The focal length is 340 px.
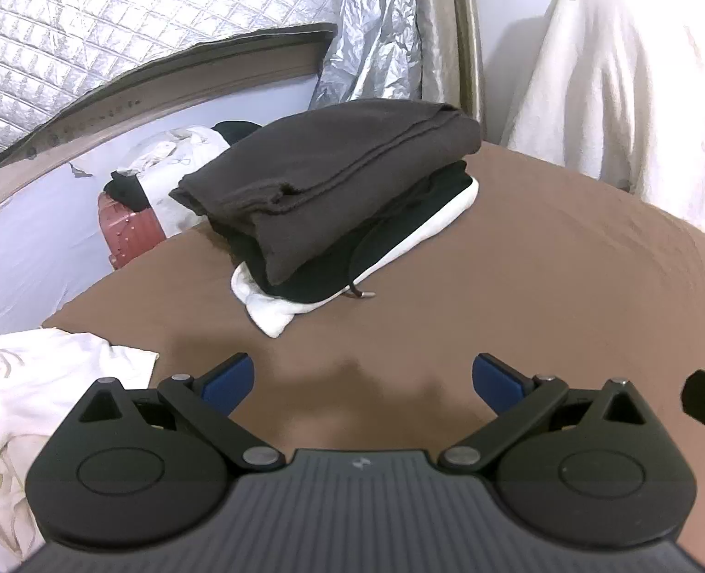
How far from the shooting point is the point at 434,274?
16.29 inches

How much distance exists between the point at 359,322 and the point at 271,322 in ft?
0.31

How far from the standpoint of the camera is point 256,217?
313 millimetres

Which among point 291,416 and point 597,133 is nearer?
point 291,416

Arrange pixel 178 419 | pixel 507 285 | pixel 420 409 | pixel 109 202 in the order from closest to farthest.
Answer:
pixel 178 419 → pixel 420 409 → pixel 507 285 → pixel 109 202

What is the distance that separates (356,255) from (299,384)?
154mm

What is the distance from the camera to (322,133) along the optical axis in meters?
0.42

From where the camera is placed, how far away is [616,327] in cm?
31.9

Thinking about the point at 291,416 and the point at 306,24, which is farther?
the point at 306,24

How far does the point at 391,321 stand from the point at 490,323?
11.0 centimetres

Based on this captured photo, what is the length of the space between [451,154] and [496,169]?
317 mm

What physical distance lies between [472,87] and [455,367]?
50.00 inches

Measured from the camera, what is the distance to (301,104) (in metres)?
1.06

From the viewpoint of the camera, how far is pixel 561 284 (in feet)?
1.26

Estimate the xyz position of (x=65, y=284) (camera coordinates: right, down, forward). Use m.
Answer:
(-0.824, -0.012, 0.724)

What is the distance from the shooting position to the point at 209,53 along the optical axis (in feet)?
2.25

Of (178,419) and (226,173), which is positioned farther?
(226,173)

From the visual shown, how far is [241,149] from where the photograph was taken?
433mm

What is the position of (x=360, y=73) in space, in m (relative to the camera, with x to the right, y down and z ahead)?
(0.025, -0.736, 1.021)

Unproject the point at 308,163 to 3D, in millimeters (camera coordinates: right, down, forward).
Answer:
(-50, -138, 367)

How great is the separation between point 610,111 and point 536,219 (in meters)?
0.53

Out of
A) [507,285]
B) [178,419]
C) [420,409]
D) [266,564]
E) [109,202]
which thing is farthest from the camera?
[109,202]

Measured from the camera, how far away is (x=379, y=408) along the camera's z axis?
0.29 m
